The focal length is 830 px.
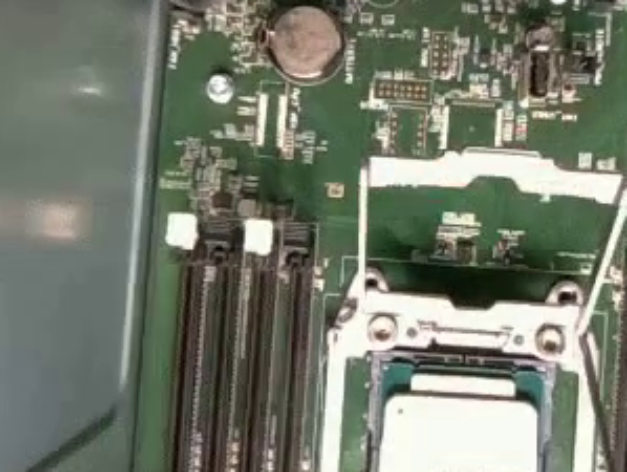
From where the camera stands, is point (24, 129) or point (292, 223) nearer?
point (24, 129)

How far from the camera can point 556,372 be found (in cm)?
23.0

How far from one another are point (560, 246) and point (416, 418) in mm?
62

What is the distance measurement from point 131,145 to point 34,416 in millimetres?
77

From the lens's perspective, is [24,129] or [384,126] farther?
[384,126]

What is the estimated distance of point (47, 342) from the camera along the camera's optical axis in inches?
7.56

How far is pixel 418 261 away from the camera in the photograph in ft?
0.77

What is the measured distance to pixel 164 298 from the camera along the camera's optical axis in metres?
0.24

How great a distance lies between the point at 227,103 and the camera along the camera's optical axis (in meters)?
0.24

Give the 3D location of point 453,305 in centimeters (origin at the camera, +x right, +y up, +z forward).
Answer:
(3.8, -1.9, 22.4)

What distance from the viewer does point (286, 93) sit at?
23.8 cm

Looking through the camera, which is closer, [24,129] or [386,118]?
[24,129]

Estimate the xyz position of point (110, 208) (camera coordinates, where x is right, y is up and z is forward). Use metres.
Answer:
(-0.051, 0.007, 0.221)

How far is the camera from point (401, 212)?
0.772 ft

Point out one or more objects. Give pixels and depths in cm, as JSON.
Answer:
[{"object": "cpu cover", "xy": [491, 173], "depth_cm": 23.1}, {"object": "motherboard", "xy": [449, 95], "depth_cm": 23.2}]

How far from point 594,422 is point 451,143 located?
0.09 m

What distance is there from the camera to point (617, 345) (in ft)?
0.75

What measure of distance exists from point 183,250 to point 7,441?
0.07 m
